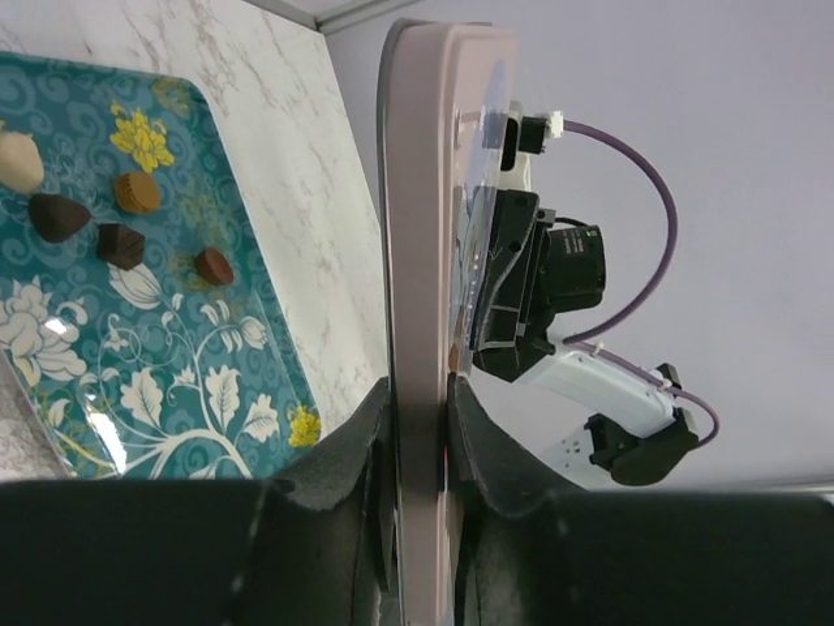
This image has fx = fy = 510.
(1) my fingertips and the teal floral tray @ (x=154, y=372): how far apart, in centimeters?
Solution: Distance is 30.4 cm.
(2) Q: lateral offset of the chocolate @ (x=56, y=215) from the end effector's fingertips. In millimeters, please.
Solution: Roughly 224 mm left for the chocolate @ (x=56, y=215).
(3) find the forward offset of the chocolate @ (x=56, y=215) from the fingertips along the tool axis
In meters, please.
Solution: 0.164 m ahead.
